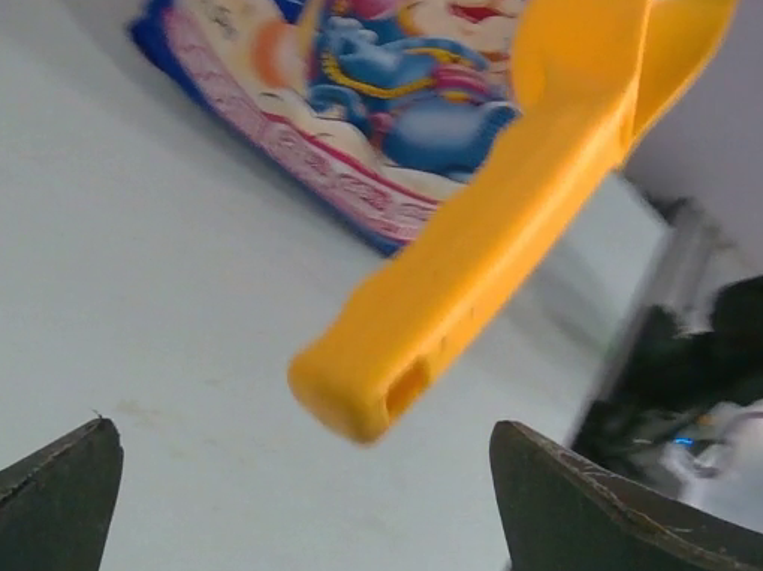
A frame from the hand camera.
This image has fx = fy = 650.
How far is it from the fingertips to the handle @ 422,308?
Around 4.0 cm to the handle.

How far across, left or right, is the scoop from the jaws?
It's 7.9 cm right.

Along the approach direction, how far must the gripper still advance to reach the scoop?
8.1 cm ahead.

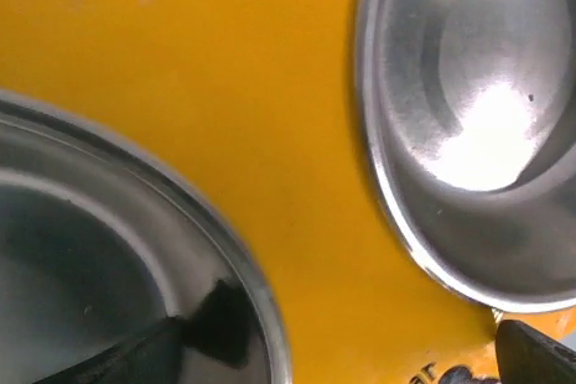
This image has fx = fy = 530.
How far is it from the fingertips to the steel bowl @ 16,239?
Around 8.5 cm to the steel bowl @ 16,239.

